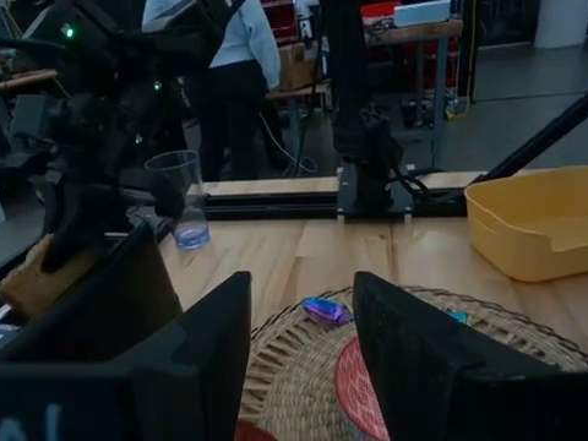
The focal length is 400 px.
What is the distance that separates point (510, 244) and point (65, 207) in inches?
18.41

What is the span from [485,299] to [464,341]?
0.443 metres

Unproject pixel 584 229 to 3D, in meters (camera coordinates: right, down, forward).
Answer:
(0.397, 0.013, 0.559)

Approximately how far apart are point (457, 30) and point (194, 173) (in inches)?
85.95

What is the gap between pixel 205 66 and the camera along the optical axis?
0.401m

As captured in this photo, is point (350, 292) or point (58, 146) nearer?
point (58, 146)

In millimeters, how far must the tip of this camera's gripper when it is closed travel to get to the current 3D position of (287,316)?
370

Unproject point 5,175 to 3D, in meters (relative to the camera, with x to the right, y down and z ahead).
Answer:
(-2.421, -0.376, 3.178)

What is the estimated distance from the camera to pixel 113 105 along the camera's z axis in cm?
34.4

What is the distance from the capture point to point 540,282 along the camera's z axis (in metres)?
0.480

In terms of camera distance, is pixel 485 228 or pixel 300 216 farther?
pixel 300 216

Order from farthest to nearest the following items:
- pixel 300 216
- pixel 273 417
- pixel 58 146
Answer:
pixel 300 216 → pixel 273 417 → pixel 58 146

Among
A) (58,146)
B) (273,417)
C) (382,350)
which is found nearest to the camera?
(382,350)

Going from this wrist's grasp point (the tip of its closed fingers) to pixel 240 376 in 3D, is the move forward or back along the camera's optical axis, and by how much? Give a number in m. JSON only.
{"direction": "back", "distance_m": 0.023}

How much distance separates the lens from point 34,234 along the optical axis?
2.684 metres

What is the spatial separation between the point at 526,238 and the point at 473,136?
3.108 metres

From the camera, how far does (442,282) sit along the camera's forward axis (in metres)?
0.498

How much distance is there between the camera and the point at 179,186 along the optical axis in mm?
604

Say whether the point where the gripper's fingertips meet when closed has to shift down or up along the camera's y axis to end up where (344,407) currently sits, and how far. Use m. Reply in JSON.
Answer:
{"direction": "down", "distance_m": 0.114}

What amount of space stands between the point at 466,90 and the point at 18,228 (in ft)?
13.141

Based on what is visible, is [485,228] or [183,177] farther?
[183,177]

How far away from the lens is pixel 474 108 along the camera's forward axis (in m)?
3.936

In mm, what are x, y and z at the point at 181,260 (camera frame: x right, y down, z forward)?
(-177, 62, 615)

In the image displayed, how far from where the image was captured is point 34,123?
292mm

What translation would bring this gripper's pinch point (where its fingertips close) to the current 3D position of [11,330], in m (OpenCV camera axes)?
(-0.201, 0.056, 0.154)

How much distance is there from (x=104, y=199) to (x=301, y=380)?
0.815ft

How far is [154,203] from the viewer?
1.083 feet
